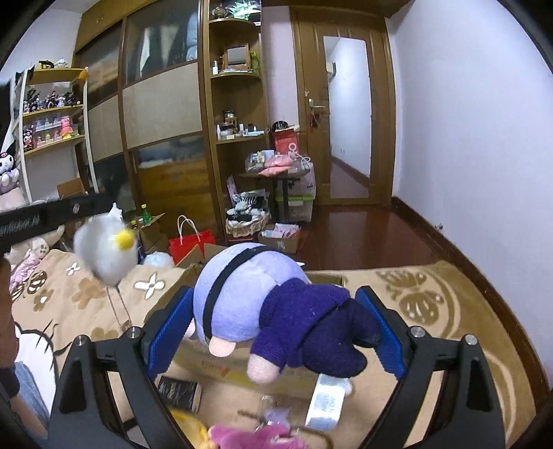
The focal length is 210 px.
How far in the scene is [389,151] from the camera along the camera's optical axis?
1702mm

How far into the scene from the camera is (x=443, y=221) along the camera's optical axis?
46.15 inches

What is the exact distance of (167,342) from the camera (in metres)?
0.07

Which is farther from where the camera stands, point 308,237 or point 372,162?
point 372,162

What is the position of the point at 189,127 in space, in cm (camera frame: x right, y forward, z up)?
(-53.7, 114.9, 63.6)

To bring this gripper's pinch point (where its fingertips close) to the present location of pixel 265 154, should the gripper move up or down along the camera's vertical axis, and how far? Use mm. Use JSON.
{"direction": "up", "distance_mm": 489}

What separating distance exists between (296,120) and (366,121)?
2.146 feet

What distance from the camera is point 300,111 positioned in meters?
1.60

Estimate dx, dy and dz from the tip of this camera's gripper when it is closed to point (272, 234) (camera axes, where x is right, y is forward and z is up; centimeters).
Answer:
(-2.3, 117.3, 0.4)

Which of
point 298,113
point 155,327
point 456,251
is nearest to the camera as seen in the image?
point 155,327

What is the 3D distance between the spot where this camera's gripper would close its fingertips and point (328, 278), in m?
0.17

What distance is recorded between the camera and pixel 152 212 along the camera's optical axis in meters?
1.50

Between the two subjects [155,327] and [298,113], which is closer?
[155,327]

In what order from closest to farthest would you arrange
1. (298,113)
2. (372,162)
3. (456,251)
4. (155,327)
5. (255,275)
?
(155,327), (255,275), (456,251), (298,113), (372,162)

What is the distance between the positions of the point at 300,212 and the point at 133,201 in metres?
1.39

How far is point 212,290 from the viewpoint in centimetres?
8.9

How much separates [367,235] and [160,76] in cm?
185.8

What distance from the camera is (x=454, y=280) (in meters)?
0.37

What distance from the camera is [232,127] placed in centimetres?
129.4

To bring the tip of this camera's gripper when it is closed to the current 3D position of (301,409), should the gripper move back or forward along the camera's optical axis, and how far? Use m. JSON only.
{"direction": "forward", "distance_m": 0.071}

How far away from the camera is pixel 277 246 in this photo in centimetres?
128.2

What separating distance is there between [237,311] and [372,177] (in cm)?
206.5

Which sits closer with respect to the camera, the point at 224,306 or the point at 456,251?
the point at 224,306

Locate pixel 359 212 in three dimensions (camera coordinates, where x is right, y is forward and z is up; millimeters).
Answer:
(774, 1871, 155)

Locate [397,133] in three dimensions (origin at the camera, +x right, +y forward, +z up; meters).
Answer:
(1.150, 1.629, 0.901)

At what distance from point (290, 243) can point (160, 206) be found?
41.14 inches

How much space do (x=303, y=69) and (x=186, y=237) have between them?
5.316ft
